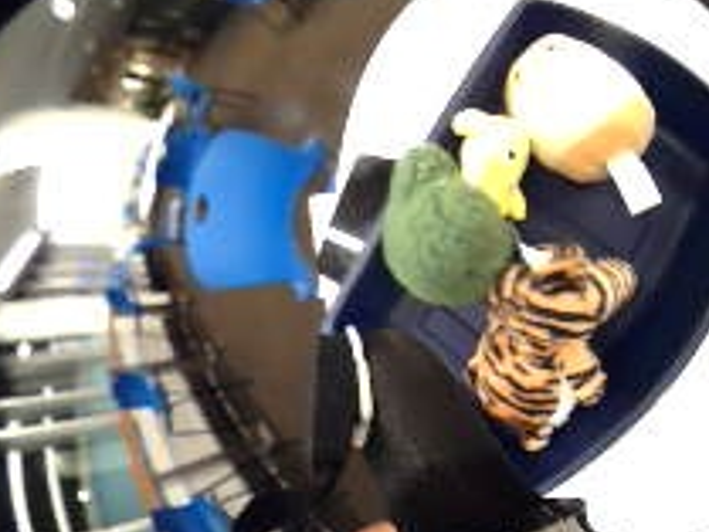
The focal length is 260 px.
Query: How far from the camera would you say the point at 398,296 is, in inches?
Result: 11.6 in
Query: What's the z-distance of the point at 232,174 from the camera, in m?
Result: 0.620 m
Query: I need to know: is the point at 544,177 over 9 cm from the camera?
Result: Yes
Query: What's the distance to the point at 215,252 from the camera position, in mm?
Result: 608 mm
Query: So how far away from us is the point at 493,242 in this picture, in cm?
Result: 16.9 cm
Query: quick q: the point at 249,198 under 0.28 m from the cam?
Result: No
